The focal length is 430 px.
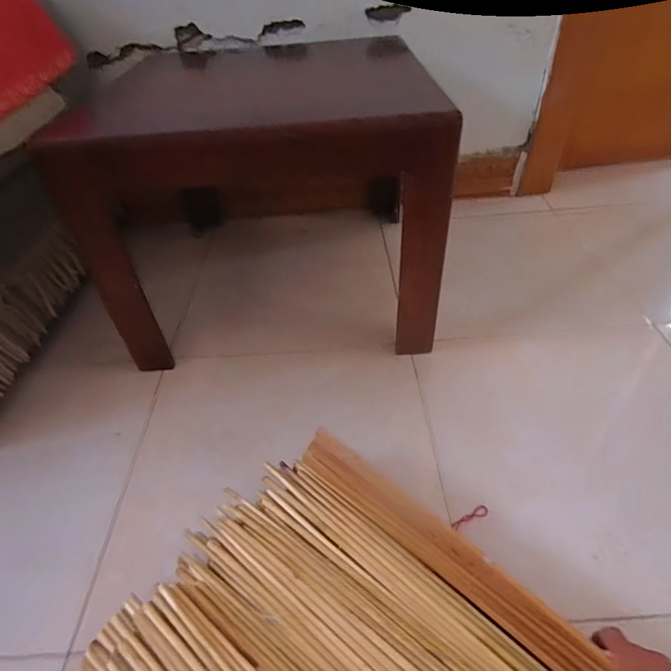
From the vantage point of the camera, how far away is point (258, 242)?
1.170 metres

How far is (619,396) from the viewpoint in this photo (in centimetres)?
70.8

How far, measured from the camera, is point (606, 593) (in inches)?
21.23

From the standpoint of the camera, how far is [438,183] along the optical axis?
2.034ft

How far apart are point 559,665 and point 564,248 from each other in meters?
0.899

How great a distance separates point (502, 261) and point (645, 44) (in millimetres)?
703

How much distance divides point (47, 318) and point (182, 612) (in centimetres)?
67.6

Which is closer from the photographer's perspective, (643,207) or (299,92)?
(299,92)

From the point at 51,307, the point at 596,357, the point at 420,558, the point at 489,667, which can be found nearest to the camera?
the point at 489,667

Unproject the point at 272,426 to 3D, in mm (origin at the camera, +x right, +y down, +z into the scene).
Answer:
(-108, 157, 740)

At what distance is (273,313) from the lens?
947 mm

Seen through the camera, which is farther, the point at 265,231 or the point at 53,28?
the point at 265,231

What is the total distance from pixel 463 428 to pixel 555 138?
899mm

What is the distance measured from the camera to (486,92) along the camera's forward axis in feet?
3.503

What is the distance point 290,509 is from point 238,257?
0.699m

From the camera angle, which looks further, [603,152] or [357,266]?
[603,152]

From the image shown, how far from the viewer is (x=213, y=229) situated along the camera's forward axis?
1209 millimetres

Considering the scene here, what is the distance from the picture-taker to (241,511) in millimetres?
592

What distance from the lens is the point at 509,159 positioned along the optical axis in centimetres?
117.0

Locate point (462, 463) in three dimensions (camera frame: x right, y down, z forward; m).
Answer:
(0.200, 0.203, 0.677)

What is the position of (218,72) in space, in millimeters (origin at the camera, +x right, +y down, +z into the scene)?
(-272, -609, 995)

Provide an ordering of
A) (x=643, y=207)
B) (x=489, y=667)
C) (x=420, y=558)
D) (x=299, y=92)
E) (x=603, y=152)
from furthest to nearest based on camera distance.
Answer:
1. (x=603, y=152)
2. (x=643, y=207)
3. (x=299, y=92)
4. (x=420, y=558)
5. (x=489, y=667)

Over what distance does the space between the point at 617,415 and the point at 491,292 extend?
14.42 inches
